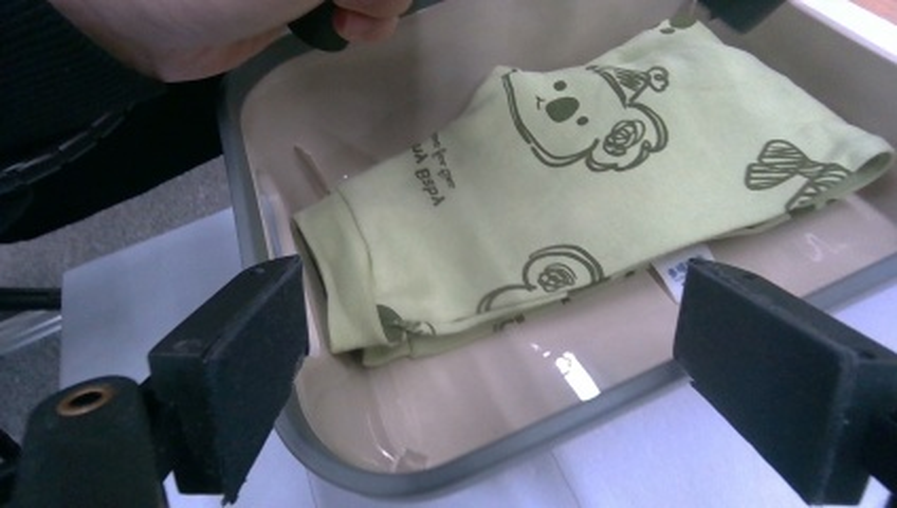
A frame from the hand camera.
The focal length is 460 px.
The object referred to as the green cloth is roughly 0.226 m long.
